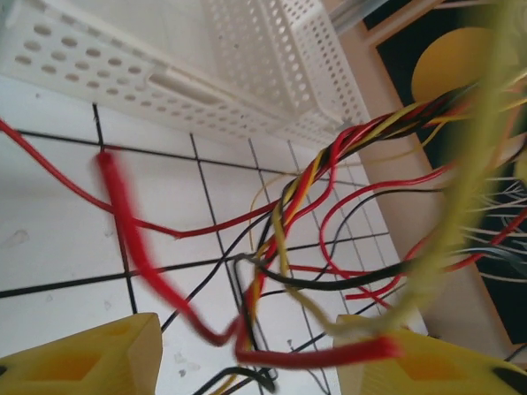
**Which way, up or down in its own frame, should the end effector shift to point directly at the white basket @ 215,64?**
Up.

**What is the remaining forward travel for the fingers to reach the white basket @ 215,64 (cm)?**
38.6 cm.

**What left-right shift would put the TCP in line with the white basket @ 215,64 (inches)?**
Left: 1.4 in.

